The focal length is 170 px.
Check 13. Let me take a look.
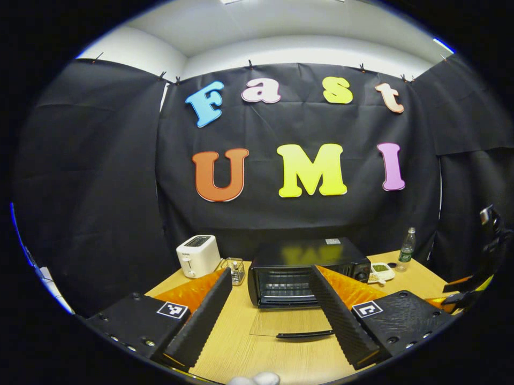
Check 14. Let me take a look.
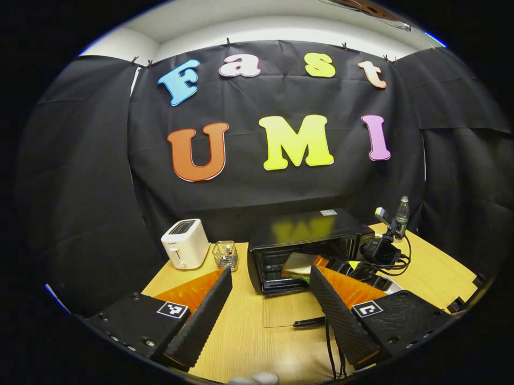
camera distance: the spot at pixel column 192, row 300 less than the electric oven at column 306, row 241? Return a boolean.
True

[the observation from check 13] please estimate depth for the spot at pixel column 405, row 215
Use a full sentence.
The camera sees the spot at pixel column 405, row 215 at a depth of 0.641 metres.

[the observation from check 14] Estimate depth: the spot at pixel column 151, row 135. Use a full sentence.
Measured from the camera, the spot at pixel column 151, row 135 is 0.679 metres away.

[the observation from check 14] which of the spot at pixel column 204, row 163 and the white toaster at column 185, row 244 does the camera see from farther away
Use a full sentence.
Comparing the spot at pixel column 204, row 163 with the white toaster at column 185, row 244, the object at greater depth is the spot at pixel column 204, row 163.

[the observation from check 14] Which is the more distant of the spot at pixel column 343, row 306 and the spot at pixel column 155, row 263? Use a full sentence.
Of the pair the spot at pixel column 343, row 306 and the spot at pixel column 155, row 263, the one farther out is the spot at pixel column 155, row 263.

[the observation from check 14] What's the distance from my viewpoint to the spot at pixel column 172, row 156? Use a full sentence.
The spot at pixel column 172, row 156 is at a depth of 0.702 metres.

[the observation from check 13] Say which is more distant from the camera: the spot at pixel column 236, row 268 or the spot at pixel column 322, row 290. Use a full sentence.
Checking the spot at pixel column 236, row 268 against the spot at pixel column 322, row 290, the farther from the camera turns out to be the spot at pixel column 236, row 268.

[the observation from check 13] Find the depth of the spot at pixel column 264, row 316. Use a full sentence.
The spot at pixel column 264, row 316 has a depth from the camera of 0.358 metres.

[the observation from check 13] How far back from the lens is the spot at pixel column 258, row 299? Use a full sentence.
The image puts the spot at pixel column 258, row 299 at a depth of 0.390 metres.

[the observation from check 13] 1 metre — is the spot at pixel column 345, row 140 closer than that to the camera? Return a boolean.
True

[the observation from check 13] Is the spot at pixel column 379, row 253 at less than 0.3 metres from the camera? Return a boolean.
False

